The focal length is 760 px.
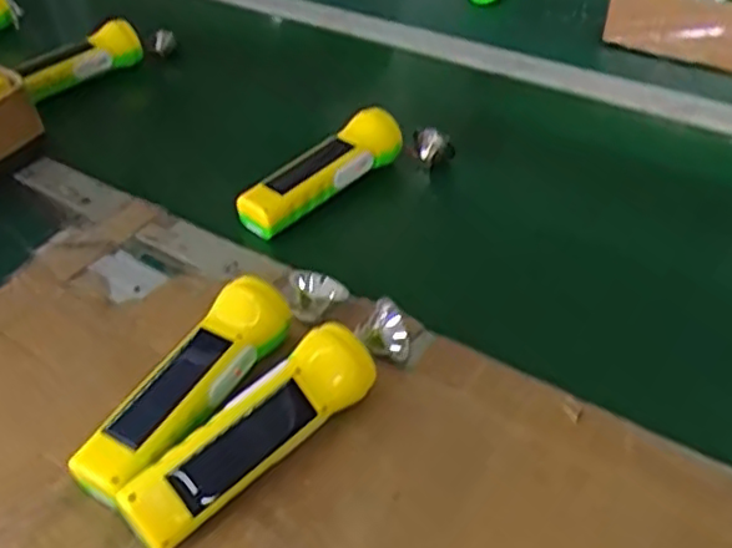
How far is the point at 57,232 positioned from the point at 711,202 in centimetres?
72.6

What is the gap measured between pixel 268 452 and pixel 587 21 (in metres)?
0.72

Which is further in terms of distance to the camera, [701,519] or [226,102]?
[226,102]

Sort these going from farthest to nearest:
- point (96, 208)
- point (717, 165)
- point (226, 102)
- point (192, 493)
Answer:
point (226, 102) > point (717, 165) > point (96, 208) > point (192, 493)

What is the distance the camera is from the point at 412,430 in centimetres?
47.5

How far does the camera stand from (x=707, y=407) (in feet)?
2.91

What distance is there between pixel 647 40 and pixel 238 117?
72.8cm

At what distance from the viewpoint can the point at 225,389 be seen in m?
0.48

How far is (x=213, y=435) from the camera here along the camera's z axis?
0.43 m

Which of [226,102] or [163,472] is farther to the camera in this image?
[226,102]

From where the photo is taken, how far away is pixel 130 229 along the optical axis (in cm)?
65.2

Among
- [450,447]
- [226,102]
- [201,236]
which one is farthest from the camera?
[226,102]

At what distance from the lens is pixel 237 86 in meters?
1.27

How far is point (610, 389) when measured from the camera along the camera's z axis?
901 millimetres

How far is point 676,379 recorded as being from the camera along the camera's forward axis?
0.90 metres

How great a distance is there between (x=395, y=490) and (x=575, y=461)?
110 mm

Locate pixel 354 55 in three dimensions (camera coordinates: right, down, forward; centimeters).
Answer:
(-2.4, -45.9, 158.4)

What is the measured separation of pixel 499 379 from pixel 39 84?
1.898ft

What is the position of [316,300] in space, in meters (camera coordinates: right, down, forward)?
(-0.036, 0.019, 0.539)

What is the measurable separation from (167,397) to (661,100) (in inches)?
24.14

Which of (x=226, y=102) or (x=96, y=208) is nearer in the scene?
(x=96, y=208)

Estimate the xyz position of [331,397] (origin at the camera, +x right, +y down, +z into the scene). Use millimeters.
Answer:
(-21, 76, 460)

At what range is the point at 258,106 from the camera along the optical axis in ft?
4.53
